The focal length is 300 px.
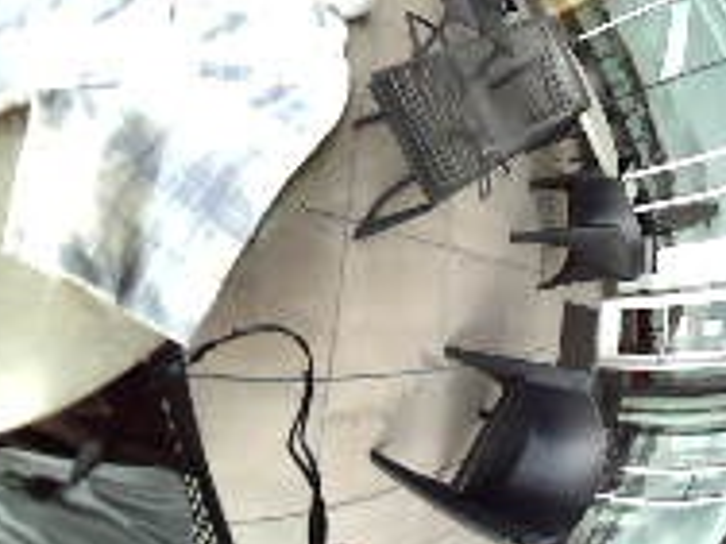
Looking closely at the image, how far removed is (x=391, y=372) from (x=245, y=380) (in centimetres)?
55.3

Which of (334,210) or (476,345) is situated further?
(476,345)

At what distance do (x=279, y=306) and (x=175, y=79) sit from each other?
755 mm

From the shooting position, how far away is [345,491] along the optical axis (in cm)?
105.7

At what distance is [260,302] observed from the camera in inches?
31.94

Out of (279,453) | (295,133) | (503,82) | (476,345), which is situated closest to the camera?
(295,133)

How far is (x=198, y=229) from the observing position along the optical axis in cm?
15.2

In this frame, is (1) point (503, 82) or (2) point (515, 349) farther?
(2) point (515, 349)

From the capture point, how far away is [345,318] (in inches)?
38.69

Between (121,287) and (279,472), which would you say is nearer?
(121,287)

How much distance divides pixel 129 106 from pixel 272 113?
0.09 metres

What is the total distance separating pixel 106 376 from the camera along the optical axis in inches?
4.93

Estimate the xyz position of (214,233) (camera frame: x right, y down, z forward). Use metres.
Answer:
(-0.086, -0.021, 0.158)

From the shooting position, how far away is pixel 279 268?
0.84m

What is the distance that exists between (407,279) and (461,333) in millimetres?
440

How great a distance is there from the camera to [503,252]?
60.76 inches

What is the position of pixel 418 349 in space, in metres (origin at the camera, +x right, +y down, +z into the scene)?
(0.228, 0.311, 1.198)

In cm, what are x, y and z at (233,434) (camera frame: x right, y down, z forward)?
(-36.4, 49.8, 78.4)

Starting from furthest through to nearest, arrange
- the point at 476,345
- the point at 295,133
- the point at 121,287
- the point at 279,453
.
the point at 476,345 → the point at 279,453 → the point at 295,133 → the point at 121,287

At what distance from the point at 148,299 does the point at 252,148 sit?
11.0 cm

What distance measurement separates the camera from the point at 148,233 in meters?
0.14

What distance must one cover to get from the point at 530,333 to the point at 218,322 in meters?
1.83

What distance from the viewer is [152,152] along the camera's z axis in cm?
13.2
